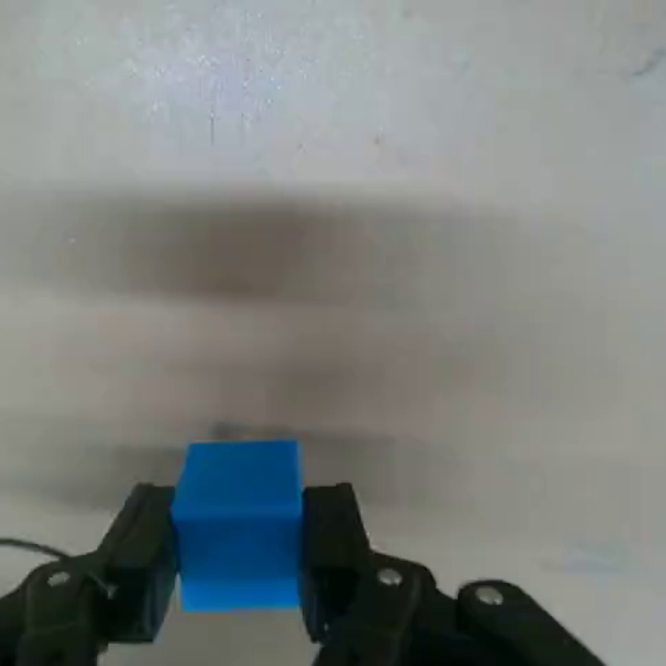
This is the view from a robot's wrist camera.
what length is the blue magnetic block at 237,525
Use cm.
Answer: 4.3 cm end to end.
